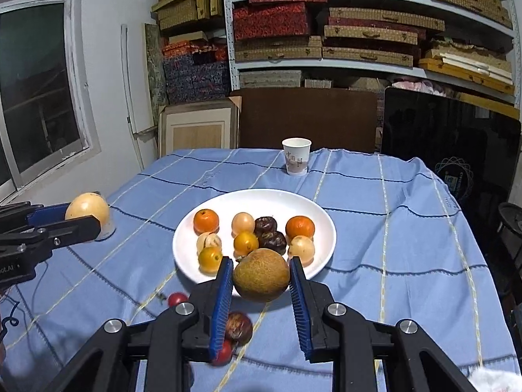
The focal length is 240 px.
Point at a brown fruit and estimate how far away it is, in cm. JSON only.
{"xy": [261, 274], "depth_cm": 11.0}
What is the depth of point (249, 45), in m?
1.243
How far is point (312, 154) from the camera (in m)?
0.724
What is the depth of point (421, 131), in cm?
107.2
